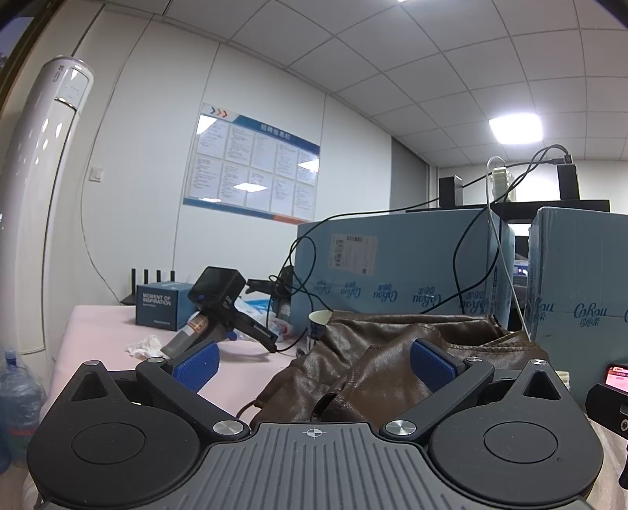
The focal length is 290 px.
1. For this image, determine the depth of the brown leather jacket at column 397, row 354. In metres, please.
0.24 metres
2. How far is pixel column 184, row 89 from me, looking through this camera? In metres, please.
1.87 metres
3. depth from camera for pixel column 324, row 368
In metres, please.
0.27 metres
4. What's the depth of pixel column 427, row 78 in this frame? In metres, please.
2.26 metres
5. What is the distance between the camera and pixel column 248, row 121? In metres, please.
2.26 metres
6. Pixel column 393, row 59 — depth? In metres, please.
2.14 metres
